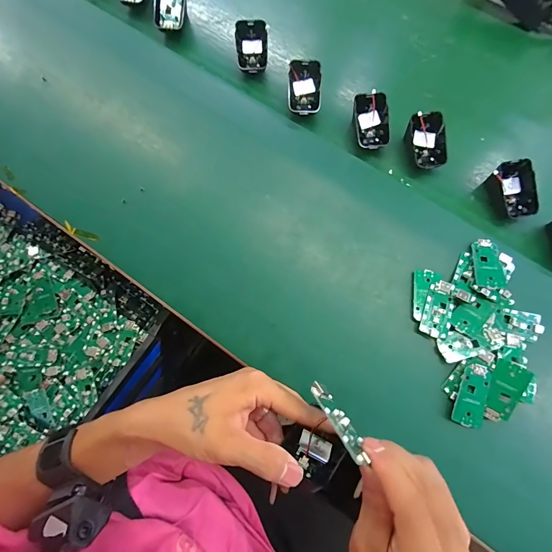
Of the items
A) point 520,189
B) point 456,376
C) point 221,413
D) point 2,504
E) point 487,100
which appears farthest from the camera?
point 487,100

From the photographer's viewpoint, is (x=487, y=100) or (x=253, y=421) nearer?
(x=253, y=421)

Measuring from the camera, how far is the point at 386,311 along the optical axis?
0.365 m

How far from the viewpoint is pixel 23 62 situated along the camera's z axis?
0.477 m

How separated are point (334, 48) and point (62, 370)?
2.072 feet

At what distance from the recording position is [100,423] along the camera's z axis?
260 millimetres

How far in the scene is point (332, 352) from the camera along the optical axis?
1.178ft

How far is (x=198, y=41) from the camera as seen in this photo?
49.5 cm

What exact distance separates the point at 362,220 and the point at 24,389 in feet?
1.724

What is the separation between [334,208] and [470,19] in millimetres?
433

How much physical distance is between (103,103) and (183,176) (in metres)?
0.163

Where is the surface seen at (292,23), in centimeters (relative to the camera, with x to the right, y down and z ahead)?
(2.6, -41.3, 52.4)

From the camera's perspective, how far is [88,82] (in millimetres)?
461

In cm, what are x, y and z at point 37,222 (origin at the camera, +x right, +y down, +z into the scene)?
(-39.2, -8.9, 52.8)

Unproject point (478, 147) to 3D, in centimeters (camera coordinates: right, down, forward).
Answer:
(27.7, -17.6, 43.9)

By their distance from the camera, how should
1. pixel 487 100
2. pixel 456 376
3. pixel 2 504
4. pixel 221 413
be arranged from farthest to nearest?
pixel 487 100 > pixel 456 376 > pixel 2 504 > pixel 221 413

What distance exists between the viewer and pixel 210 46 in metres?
0.492

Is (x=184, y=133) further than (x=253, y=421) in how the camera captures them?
Yes

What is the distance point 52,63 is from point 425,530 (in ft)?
2.272

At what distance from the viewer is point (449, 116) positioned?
455 mm

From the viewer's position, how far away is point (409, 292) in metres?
0.372

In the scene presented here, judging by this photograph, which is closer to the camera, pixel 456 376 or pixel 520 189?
pixel 456 376

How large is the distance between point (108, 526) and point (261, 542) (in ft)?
0.659
